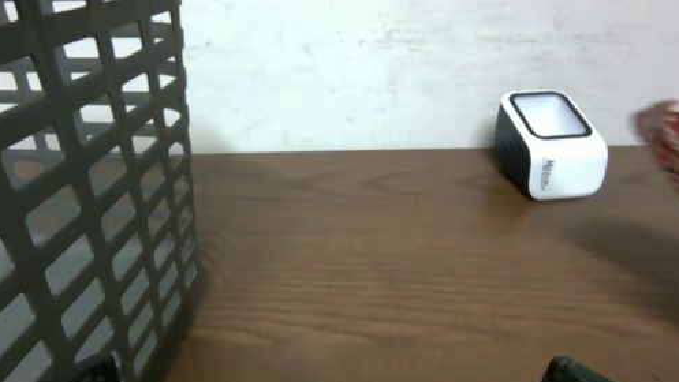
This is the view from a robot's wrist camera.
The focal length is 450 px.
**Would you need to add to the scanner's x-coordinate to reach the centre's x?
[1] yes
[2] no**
2

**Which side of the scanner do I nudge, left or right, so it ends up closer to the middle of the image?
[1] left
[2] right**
2

